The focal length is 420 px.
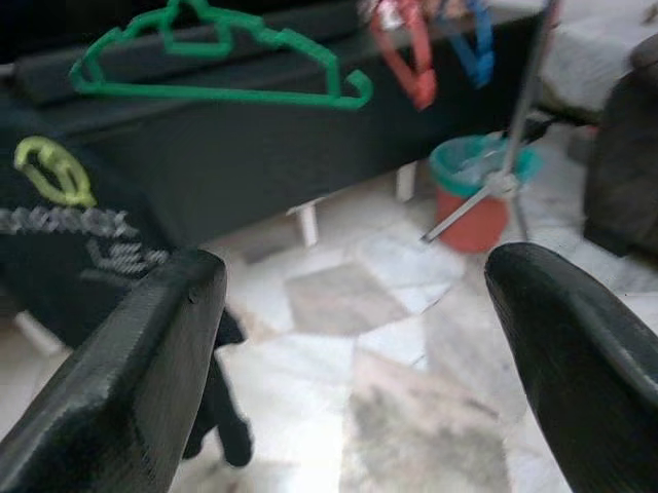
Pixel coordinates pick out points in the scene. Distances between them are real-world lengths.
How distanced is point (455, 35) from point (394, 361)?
0.763 m

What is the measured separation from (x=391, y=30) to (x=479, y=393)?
88.0cm

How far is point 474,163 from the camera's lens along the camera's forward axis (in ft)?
3.654

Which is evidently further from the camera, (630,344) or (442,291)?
(442,291)

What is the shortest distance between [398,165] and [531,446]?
715mm

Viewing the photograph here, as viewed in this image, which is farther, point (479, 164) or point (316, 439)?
point (479, 164)

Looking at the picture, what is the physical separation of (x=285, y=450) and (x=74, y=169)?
649 mm

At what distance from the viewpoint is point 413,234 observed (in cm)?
125.3

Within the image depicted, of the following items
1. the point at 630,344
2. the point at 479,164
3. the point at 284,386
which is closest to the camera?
the point at 630,344

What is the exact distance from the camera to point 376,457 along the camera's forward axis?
77.9 cm

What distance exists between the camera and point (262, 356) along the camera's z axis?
95.5 centimetres

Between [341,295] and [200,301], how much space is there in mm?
1012

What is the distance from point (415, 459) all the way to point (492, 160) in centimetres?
67.6

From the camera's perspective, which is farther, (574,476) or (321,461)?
(321,461)

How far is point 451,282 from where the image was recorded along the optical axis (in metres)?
1.096

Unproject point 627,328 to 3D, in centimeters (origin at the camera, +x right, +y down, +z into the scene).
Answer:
(4.4, 1.3, 6.3)

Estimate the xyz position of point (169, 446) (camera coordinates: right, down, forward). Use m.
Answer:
(-0.028, 0.034, 0.071)

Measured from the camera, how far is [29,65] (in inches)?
31.13

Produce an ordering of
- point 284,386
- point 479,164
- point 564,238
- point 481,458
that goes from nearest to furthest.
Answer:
point 481,458, point 284,386, point 479,164, point 564,238

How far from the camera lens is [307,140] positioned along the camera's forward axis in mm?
937

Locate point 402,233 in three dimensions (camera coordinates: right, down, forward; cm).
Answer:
(20.5, -3.4, 126.0)

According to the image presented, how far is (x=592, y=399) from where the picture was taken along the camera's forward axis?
6.5 cm

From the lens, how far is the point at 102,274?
0.422 m
